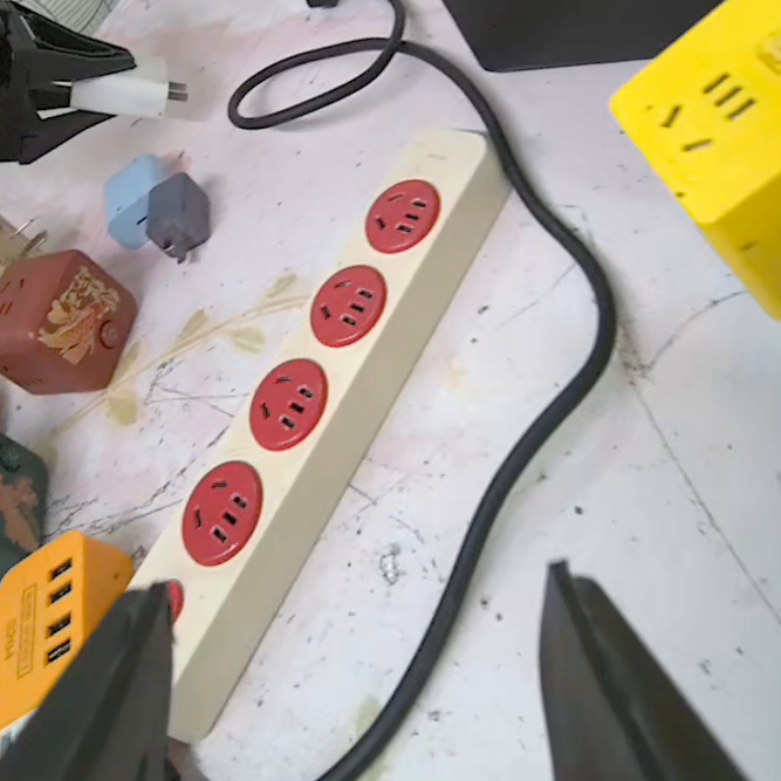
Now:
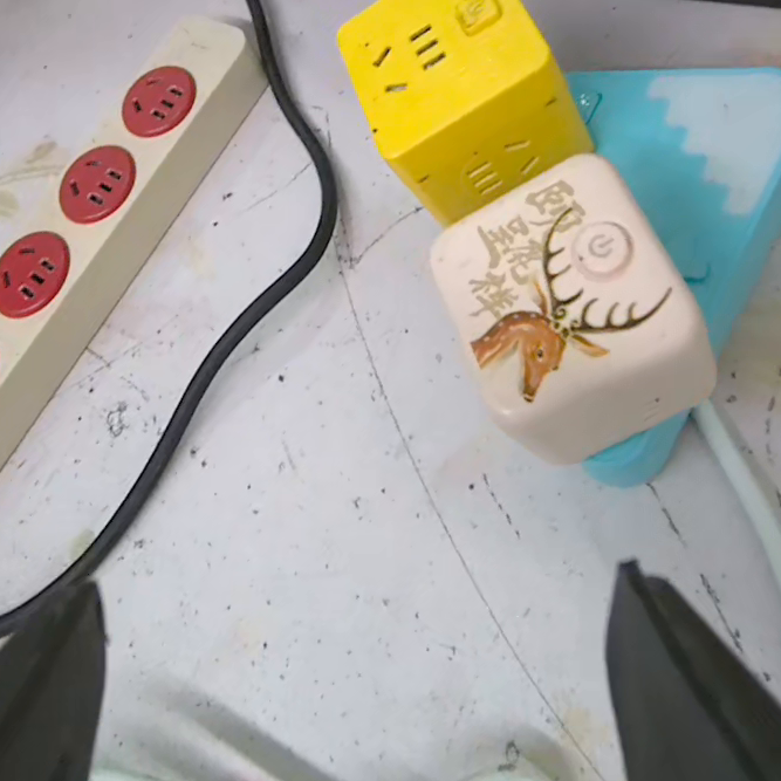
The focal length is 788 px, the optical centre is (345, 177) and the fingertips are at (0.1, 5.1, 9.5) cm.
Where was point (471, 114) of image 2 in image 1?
out of view
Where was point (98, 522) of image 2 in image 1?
[384, 689]
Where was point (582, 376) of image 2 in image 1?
out of view
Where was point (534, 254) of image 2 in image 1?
out of view
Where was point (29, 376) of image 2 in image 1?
[296, 514]
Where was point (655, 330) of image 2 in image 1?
out of view
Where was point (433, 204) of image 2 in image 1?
[756, 281]
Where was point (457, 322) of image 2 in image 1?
out of view
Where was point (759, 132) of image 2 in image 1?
out of view
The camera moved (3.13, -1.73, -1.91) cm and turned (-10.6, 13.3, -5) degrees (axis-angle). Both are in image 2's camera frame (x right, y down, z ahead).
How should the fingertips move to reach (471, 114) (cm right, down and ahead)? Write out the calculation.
Same point in image 1: out of view, so can't triangulate
Depth ~ 23.4 cm
Right of the camera = (x - centre x) * depth / focal length = (471 - 345) * 23.4 / 788 = 3.7 cm
Down from the camera = (y - centre y) * depth / focal length = (114 - 177) * 23.4 / 788 = -1.9 cm
Offset = (right, down, depth) - fingertips = (3.7, -1.9, 23.4) - (0.1, 5.1, 9.5) = (3.6, -7.0, 13.9) cm
Is that point where the fingertips would close? no
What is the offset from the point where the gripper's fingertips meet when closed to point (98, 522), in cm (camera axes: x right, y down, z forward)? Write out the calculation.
Same point in image 1: (384, 689)
Lens distortion: small
Without the rotation = (384, 689) rotated by (10.6, -13.3, 5) degrees = (168, 503)
Shift in x = 168 - 98 = 70 px
Pixels from centre = 168 - 345 = -177 px
Depth = (focal length * move right - pixels from centre * move ahead) / shift = (788 * 3.13 - (-177) * (-1.91)) / 70 = (2466.44 - 338.07) / 70 = 2128.37 / 70 = 30.4 cm
Right of the camera ~ -9.5 cm
Down from the camera ~ 12.5 cm
Offset = (right, down, depth) - fingertips = (-9.5, 12.5, 30.4) - (0.1, 5.1, 9.5) = (-9.6, 7.4, 20.9) cm
Is that point where the fingertips would close? no
